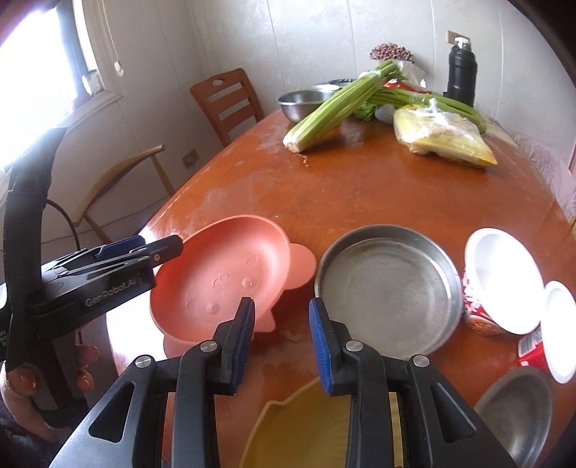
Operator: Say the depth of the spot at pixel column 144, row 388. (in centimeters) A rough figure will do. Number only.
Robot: 5
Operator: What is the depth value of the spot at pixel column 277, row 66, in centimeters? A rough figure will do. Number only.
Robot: 90
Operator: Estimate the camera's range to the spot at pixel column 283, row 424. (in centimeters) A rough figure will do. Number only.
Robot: 12
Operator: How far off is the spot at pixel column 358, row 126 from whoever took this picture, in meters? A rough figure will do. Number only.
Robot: 0.43
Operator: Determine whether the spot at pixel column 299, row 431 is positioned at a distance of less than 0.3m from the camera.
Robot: Yes
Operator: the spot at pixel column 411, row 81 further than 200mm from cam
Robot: Yes
